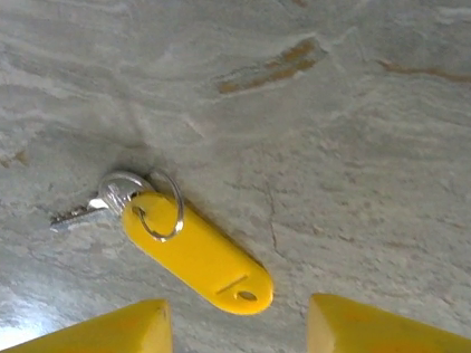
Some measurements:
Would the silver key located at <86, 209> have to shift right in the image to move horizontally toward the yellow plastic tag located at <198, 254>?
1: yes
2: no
1

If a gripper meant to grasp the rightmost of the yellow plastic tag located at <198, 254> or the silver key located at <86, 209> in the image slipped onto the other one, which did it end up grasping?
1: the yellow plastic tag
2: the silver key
2

